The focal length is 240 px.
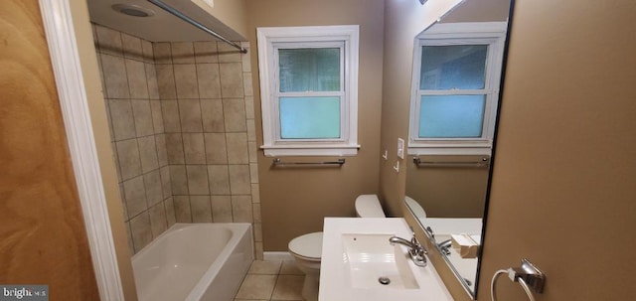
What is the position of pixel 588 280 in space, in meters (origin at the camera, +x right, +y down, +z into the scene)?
(0.48, 0.23, 0.42)

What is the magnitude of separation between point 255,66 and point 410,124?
1.41 metres

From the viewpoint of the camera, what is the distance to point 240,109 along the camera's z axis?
211 centimetres

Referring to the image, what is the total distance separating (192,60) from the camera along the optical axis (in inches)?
80.3

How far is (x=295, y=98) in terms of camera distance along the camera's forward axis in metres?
2.15

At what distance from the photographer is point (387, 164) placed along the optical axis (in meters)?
1.86

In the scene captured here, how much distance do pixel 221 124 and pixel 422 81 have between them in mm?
1704

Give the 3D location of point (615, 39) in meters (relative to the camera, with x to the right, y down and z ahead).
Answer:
(0.46, -0.17, 0.36)

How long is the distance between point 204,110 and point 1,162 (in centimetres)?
168

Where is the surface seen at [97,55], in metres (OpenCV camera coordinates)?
(-1.46, -0.63, 1.56)

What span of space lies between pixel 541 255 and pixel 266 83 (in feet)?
6.46

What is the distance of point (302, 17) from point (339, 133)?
40.7 inches

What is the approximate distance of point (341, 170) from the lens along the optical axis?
2195mm

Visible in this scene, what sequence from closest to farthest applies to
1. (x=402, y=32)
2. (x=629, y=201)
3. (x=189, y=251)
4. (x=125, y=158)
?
(x=629, y=201)
(x=402, y=32)
(x=125, y=158)
(x=189, y=251)

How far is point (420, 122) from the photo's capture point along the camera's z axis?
3.92 feet

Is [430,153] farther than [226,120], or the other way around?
[226,120]

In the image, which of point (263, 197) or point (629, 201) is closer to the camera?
point (629, 201)

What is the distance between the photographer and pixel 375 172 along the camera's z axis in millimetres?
2178

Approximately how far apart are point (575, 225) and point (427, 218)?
723 millimetres

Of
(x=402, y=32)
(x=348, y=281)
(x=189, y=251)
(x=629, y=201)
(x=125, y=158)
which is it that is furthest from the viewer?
(x=189, y=251)

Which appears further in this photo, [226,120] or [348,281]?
[226,120]

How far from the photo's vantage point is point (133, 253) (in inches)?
74.7

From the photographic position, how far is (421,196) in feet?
3.92
